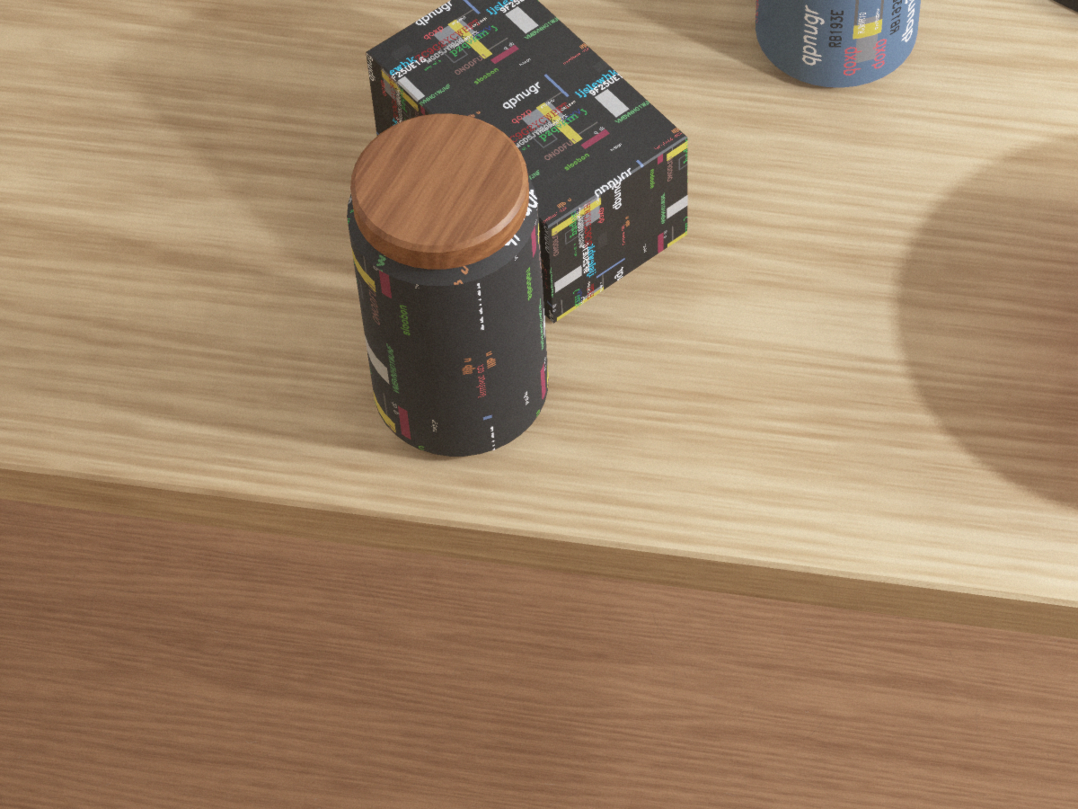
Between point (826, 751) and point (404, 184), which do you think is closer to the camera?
point (404, 184)

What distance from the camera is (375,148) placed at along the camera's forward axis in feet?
3.85

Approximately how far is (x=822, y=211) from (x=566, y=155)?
0.452ft

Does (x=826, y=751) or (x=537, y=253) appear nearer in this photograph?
(x=537, y=253)

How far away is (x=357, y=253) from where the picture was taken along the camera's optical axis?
1175 mm

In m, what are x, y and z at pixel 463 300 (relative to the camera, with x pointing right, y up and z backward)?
(-0.030, 0.042, -1.169)

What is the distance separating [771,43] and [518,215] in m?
0.26

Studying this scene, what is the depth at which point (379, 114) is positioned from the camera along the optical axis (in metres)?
1.34

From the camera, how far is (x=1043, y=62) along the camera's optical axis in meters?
1.38

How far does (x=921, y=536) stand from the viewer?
1.24 metres

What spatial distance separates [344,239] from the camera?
52.71 inches

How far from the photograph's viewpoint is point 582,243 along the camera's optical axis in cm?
127.6

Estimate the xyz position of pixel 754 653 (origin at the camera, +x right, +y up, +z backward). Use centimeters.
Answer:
(16.0, -18.5, -215.7)

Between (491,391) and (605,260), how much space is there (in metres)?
0.11

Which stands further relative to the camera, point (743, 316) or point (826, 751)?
point (826, 751)

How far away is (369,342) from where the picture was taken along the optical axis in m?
1.23
